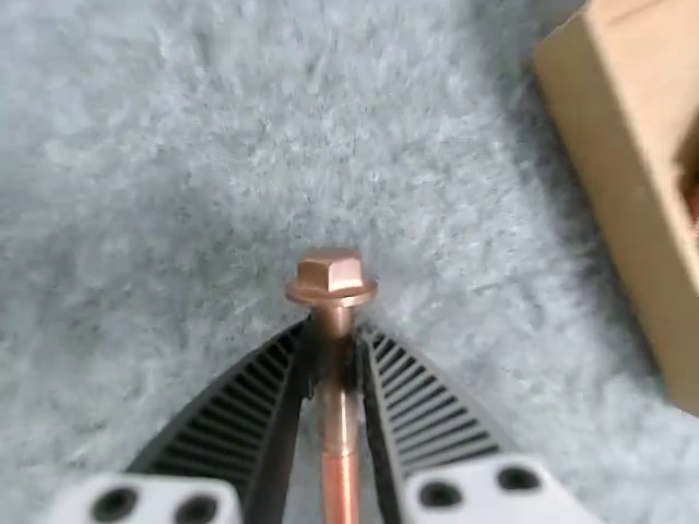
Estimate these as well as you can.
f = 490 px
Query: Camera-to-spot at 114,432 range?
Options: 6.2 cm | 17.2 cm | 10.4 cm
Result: 17.2 cm
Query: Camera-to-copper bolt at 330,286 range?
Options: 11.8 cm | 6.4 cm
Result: 11.8 cm
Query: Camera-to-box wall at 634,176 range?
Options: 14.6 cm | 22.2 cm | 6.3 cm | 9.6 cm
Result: 14.6 cm
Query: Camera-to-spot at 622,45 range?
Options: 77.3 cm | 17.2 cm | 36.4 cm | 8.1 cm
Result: 17.2 cm
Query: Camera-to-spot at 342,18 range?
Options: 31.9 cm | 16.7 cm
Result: 16.7 cm
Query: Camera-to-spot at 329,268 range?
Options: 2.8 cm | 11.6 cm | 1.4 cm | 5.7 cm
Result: 11.6 cm
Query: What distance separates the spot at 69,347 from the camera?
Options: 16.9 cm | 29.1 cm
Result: 16.9 cm
